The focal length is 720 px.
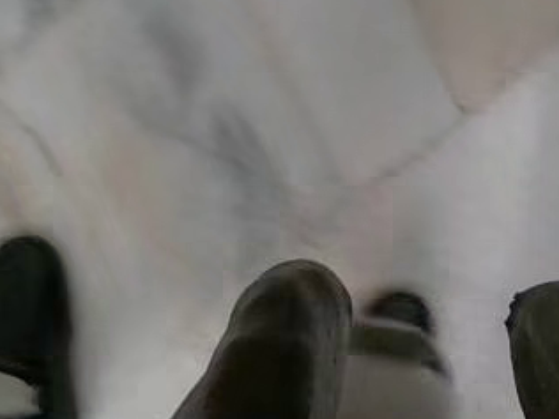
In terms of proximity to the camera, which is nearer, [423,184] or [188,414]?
[188,414]

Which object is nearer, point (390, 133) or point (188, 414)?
point (188, 414)

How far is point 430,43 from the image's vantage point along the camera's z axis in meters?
0.611

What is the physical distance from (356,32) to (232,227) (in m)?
0.203

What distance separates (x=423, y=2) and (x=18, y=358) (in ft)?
1.517

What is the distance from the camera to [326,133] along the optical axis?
2.070 feet

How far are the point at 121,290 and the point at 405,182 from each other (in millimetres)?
276

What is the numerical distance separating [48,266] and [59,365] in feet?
0.294

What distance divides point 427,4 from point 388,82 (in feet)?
0.242

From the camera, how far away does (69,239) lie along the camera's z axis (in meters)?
0.674

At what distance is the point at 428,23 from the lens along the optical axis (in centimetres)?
61.0

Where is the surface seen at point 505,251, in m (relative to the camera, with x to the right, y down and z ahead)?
(0.196, 0.037, 0.603)

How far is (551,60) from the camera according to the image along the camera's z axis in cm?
59.1

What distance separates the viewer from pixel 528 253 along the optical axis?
599mm

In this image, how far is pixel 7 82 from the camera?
2.226ft

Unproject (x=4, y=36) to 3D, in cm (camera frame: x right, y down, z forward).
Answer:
(-24.0, -15.1, 67.7)

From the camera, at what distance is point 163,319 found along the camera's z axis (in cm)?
66.1

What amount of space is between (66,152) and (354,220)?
0.265 metres

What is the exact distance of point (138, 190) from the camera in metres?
0.662

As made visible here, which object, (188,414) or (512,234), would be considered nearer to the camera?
(188,414)

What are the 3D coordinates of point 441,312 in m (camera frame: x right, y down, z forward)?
(0.142, 0.091, 0.616)
